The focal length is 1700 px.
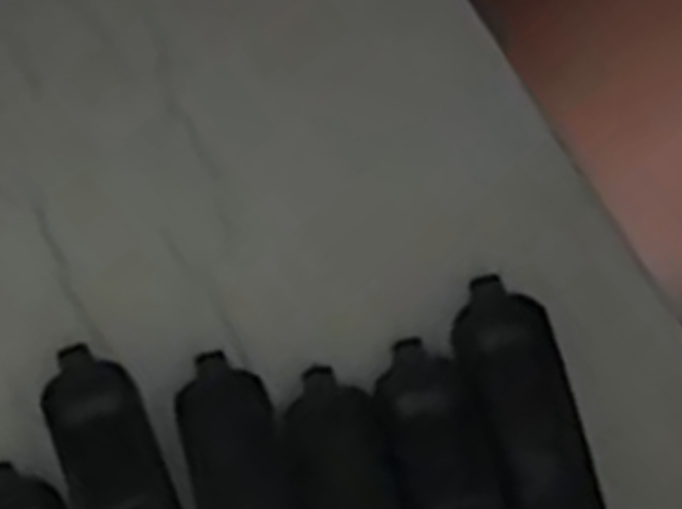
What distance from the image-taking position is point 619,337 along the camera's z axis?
33.5 cm

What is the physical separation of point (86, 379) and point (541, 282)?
0.09m

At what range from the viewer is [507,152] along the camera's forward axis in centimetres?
35.2

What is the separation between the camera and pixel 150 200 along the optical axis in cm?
35.1

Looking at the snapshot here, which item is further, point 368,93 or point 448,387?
point 368,93

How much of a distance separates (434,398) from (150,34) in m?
0.11

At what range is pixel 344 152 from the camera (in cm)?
35.7

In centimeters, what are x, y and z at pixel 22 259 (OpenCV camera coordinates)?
(-6.3, 0.1, 34.3)

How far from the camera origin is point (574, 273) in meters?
0.34

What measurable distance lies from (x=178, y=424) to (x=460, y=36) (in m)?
0.11

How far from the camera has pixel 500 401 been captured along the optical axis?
0.32 metres

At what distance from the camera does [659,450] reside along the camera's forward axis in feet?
1.06

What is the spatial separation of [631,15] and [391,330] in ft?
0.59

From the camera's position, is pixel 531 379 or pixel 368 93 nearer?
pixel 531 379

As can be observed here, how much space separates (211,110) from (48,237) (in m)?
0.04

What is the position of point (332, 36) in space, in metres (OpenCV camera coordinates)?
(-0.002, -0.048, 0.372)

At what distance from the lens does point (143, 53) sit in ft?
1.21

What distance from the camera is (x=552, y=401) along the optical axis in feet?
1.05

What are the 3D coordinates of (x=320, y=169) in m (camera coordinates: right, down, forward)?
(-0.004, -0.018, 0.355)

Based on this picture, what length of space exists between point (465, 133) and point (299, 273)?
0.05m

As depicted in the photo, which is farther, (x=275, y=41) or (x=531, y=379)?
(x=275, y=41)
